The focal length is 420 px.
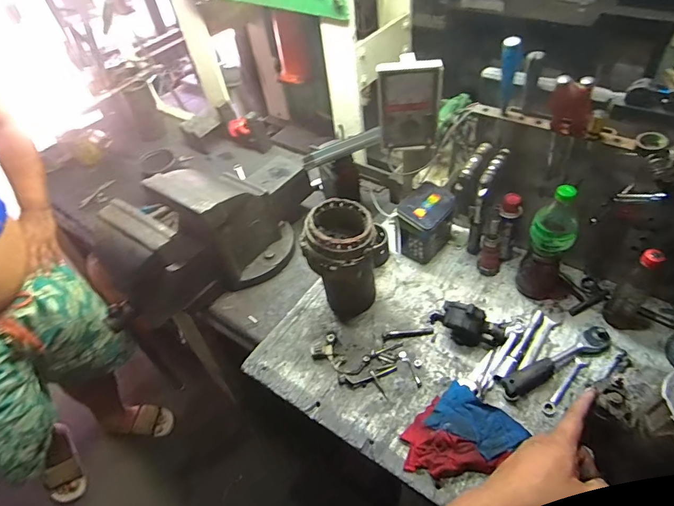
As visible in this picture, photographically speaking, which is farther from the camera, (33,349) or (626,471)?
(33,349)

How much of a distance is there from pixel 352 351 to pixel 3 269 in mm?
879

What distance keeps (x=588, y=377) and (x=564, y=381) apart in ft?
0.164

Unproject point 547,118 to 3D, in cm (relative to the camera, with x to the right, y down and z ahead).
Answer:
(37.1, -23.8, 71.9)

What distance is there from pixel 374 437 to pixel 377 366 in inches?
5.30

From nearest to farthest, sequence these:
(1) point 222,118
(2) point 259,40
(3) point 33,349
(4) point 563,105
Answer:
1. (4) point 563,105
2. (3) point 33,349
3. (1) point 222,118
4. (2) point 259,40

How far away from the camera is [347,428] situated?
754 mm

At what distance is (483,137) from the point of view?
867 mm

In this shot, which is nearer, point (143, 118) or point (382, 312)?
point (382, 312)

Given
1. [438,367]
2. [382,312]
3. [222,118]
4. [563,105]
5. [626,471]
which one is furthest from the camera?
[222,118]

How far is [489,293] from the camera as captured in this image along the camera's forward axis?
0.912 metres

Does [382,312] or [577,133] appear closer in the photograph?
[577,133]

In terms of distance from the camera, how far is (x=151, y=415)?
1739mm

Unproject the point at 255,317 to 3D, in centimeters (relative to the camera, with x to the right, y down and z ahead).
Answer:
(-18.8, 15.0, 98.6)

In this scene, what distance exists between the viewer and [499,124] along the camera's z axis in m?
0.784

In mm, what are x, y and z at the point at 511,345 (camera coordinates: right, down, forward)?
(335, 178, 786)

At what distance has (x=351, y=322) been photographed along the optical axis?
0.909 meters

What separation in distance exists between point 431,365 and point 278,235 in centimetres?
50.6

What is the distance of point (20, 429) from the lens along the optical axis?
115.9cm

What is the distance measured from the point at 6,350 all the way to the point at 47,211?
36.8cm

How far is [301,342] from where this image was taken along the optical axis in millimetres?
891

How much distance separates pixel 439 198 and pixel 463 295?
0.736 feet

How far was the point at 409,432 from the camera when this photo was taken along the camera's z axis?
0.720 metres
